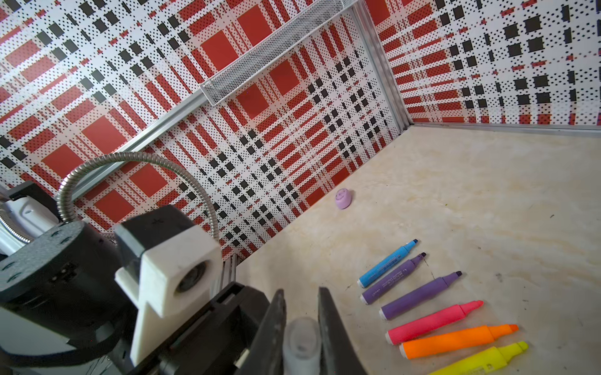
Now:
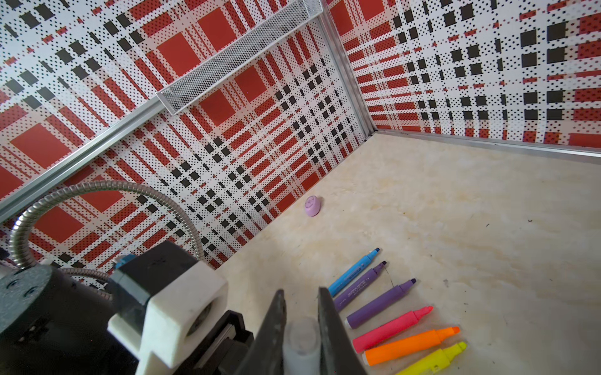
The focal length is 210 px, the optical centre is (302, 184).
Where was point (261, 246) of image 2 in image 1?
[290, 237]
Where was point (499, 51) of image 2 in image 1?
[566, 19]
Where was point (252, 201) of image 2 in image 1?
[282, 193]
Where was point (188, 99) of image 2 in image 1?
[226, 92]
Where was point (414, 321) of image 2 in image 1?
[460, 315]
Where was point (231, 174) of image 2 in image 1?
[263, 166]
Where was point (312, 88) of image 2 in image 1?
[344, 81]
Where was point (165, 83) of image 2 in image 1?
[207, 78]
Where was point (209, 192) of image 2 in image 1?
[243, 183]
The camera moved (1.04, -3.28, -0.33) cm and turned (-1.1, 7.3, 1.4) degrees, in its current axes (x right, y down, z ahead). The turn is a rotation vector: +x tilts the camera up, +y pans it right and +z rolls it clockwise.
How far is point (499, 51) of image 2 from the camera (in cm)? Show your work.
Same point in image 1: (566, 19)
Lens distortion: small, but non-square pixels can throw off triangulation
Estimated depth ≈ 37.3 cm
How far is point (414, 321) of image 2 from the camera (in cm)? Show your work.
Same point in image 1: (460, 315)
Lens distortion: small, but non-square pixels can throw off triangulation
Estimated depth ≈ 28.3 cm
